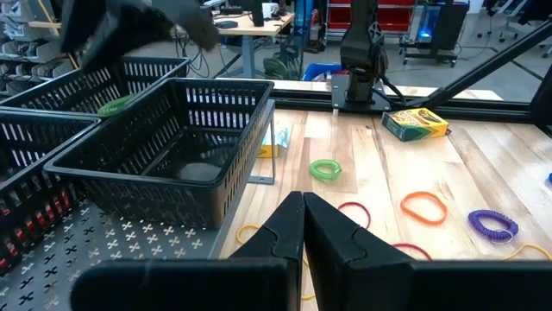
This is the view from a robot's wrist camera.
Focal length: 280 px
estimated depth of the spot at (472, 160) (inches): 18.8
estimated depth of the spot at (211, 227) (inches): 7.4
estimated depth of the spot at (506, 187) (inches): 16.6
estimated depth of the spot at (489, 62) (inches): 20.8
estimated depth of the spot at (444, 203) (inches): 15.6
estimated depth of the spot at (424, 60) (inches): 140.0
